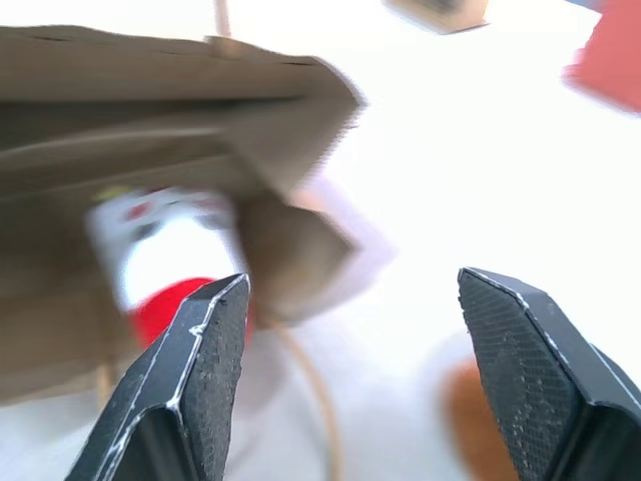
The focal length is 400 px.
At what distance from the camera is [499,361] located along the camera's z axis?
0.082 metres

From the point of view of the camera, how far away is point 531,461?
0.070m

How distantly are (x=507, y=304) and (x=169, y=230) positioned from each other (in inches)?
4.91

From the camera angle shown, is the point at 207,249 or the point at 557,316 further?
the point at 207,249

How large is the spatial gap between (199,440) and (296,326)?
0.124 m

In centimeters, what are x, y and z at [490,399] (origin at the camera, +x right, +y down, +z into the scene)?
(3.9, 3.6, 8.7)

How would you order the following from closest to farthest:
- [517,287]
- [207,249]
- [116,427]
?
[116,427], [517,287], [207,249]

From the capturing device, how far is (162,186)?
178 mm

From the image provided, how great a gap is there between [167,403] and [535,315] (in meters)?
0.063

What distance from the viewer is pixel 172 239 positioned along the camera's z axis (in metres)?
0.154

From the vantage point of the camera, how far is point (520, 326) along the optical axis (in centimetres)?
7.3

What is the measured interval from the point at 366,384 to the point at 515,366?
107mm

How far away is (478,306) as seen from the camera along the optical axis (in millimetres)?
93

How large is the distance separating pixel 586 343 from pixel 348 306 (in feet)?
0.452

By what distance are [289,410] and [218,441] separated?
0.095 m

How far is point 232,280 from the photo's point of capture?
94 mm

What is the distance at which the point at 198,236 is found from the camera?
0.157 metres

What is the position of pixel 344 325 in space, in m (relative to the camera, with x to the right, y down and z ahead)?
(0.014, 0.041, 0.192)

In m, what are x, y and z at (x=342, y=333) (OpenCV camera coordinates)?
(0.013, 0.044, 0.189)

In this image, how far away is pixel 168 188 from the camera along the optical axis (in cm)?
17.6

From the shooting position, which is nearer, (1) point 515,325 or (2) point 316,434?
(1) point 515,325

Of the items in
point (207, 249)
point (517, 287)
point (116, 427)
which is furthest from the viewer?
point (207, 249)

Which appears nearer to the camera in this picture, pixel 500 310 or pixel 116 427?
pixel 116 427
